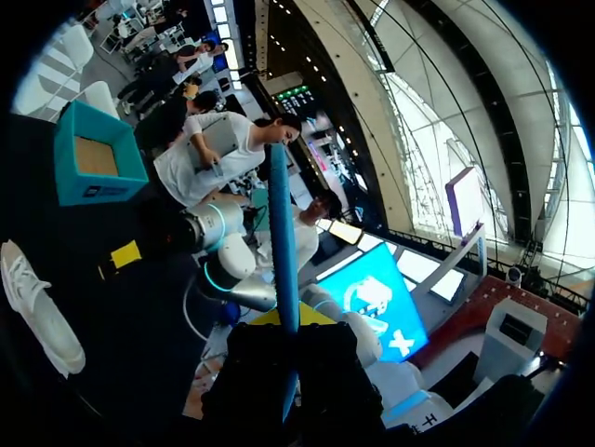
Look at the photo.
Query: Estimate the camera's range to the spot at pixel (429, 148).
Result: 457.2 centimetres
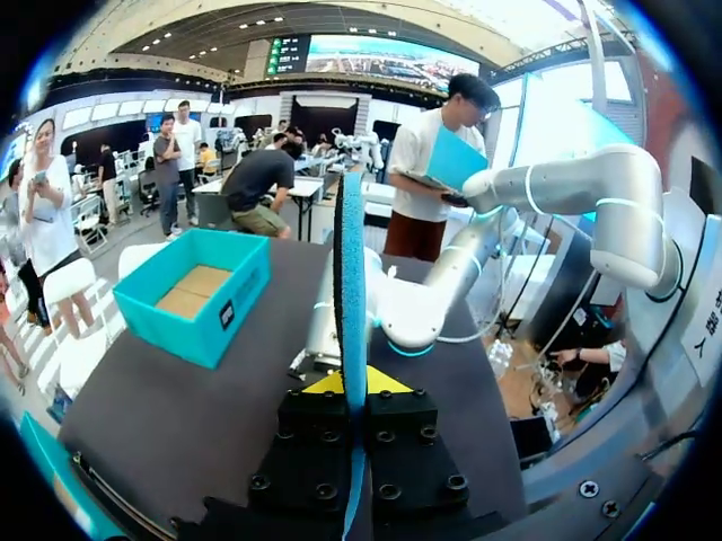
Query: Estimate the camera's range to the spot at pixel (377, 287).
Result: 37.3 centimetres
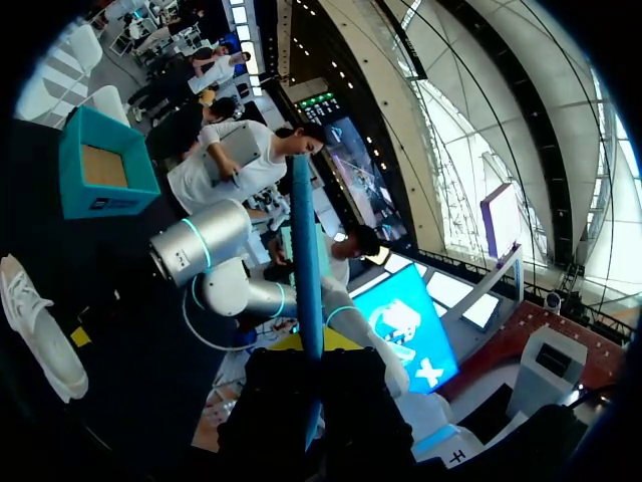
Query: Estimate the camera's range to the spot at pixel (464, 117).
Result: 387.4 centimetres
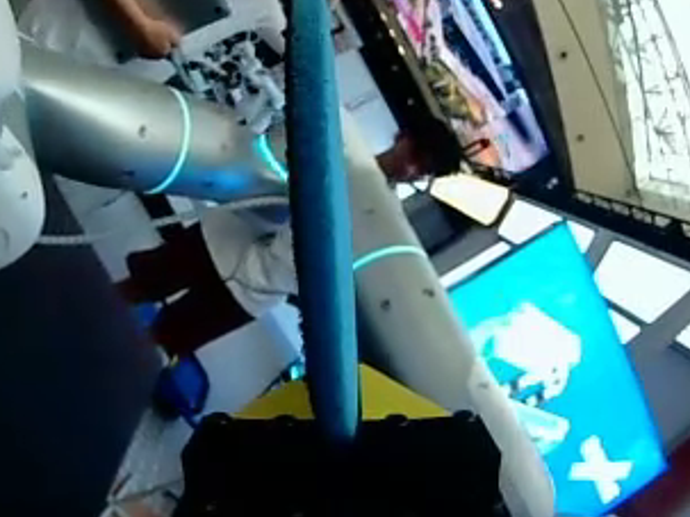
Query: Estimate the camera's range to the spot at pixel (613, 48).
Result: 537.8 centimetres
